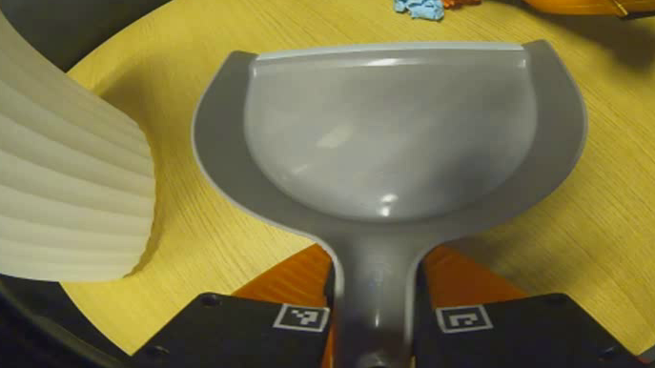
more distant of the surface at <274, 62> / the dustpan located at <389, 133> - The surface at <274, 62>.
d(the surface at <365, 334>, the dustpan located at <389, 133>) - 12.2 centimeters.
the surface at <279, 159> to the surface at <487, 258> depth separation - 4.0 centimeters.
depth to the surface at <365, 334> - 9.7 centimeters.
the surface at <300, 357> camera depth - 6.3 centimeters.
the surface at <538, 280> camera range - 12.7 centimeters.
